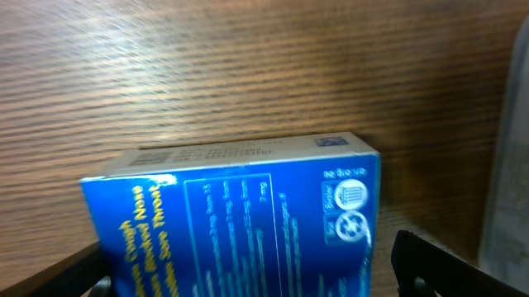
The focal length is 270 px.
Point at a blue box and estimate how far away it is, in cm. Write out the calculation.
Pixel: (234, 219)
Edges: (92, 214), (376, 214)
Size in the image = 376 - 92 = 284 px
Actual size ≈ 8.1 cm
Distance = focal length * actual size / size in the image = 270 * 8.1 / 284 = 7.7 cm
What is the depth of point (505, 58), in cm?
9.2
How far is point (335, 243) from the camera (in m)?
0.08
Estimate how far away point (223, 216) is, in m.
0.07
